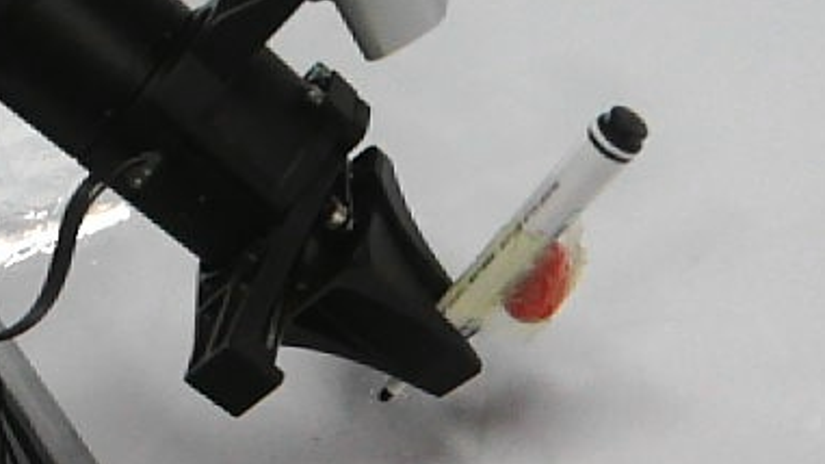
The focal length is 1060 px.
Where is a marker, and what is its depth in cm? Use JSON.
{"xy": [590, 168], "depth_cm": 29.7}
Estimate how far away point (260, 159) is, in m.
0.293
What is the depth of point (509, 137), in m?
0.458
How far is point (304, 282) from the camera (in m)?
0.313
